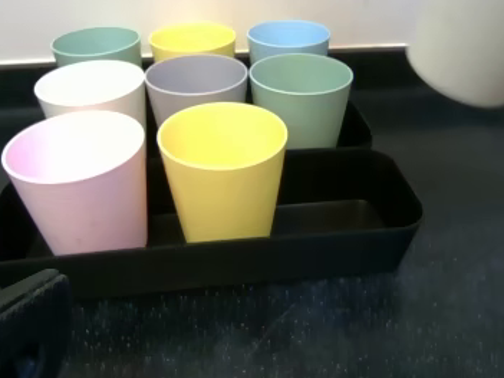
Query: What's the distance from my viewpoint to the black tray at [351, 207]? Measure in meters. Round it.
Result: 0.35 m
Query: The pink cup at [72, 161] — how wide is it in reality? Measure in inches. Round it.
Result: 3 in
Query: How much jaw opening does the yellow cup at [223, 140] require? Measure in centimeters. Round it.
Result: 6 cm
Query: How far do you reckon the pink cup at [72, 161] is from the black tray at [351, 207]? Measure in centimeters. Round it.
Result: 20 cm
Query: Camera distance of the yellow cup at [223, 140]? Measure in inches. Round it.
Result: 12 in
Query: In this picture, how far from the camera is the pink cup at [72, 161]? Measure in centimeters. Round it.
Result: 29 cm
